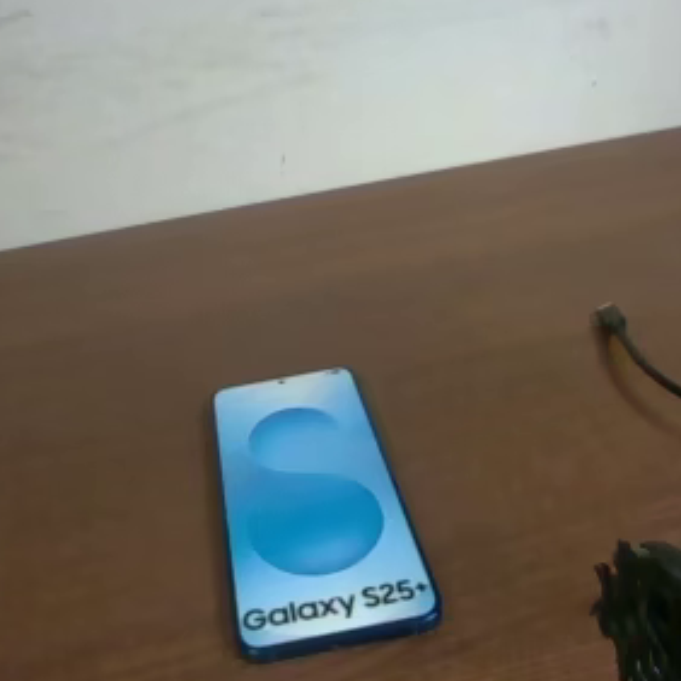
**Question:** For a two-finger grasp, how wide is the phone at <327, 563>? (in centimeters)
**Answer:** Best guess: 7 cm.

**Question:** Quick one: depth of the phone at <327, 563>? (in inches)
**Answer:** 12 in.

